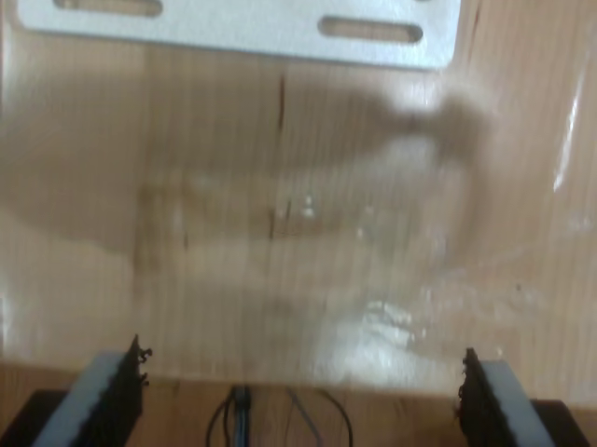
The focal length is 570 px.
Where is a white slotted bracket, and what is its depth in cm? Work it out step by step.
Position in the image: (234, 22)
Endpoints: (80, 35), (455, 35)
Size in the image = 455 - 80 = 375 px
Actual size ≈ 10.3 cm
Depth = focal length · actual size / size in the image = 570 · 10.3 / 375 = 15.7 cm
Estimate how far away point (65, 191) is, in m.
0.17
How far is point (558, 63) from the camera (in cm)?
16.9
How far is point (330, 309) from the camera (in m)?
0.18
